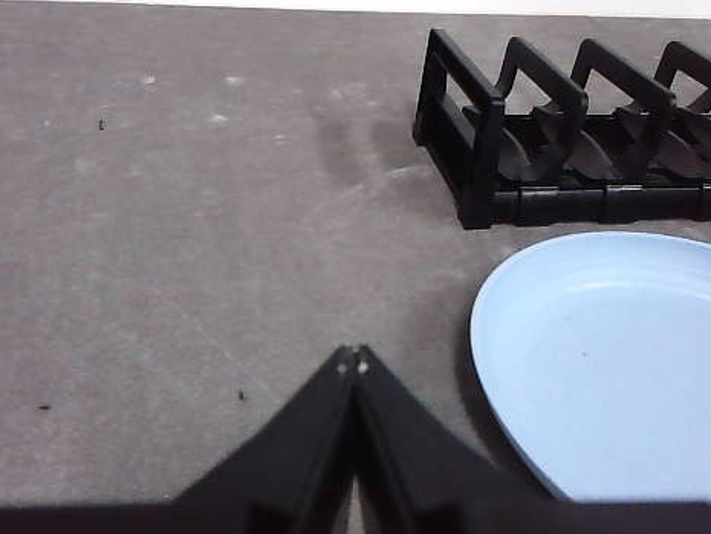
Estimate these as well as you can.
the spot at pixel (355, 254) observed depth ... 36.2 centimetres
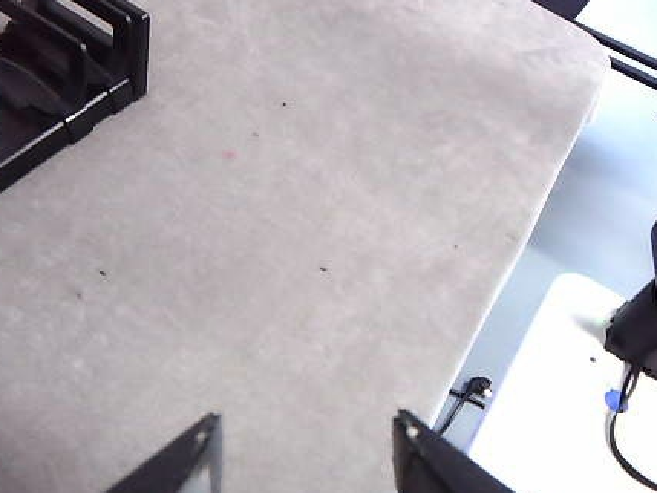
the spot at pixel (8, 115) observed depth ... 54.4 centimetres
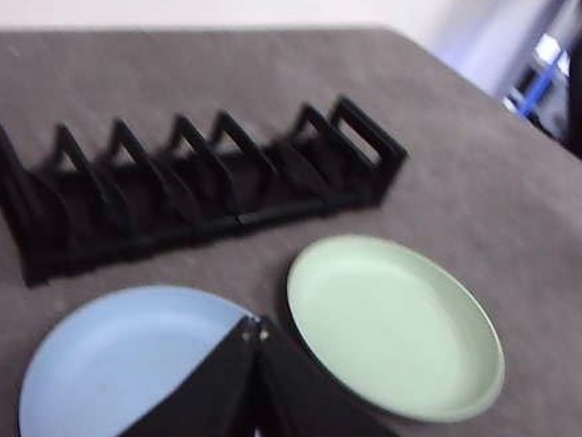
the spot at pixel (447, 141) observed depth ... 88.5 centimetres
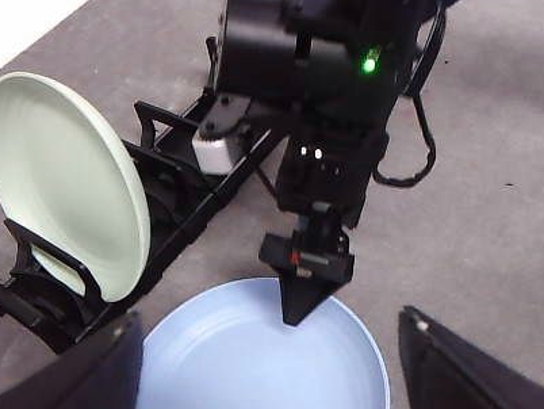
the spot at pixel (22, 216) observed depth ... 55.1 centimetres
